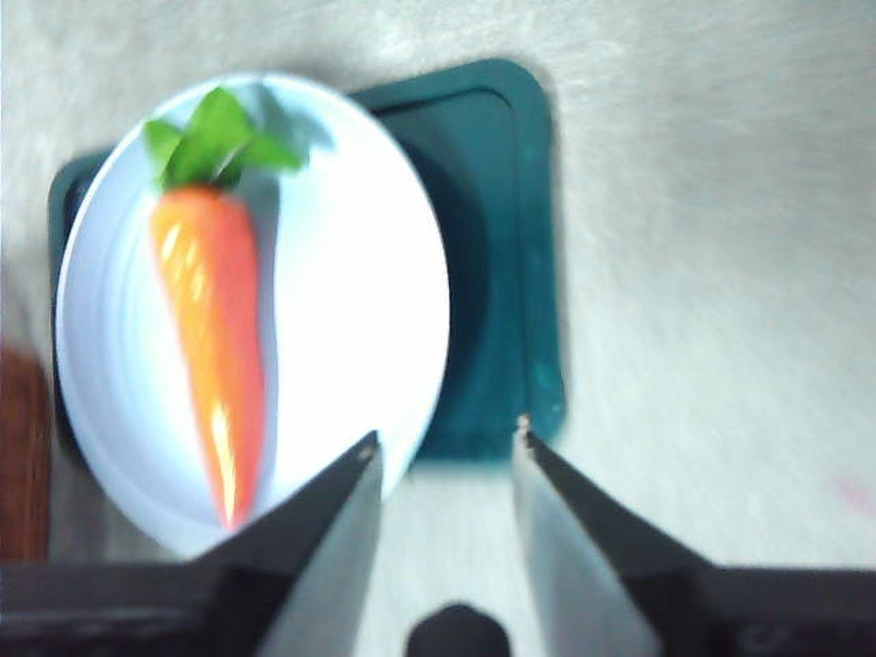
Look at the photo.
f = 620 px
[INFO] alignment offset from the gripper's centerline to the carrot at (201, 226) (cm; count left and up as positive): +9.5, +2.2
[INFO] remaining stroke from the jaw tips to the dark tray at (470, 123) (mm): 144
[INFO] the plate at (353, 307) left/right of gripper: left
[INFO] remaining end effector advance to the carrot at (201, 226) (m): 0.130
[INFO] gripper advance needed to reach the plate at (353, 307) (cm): 13.5
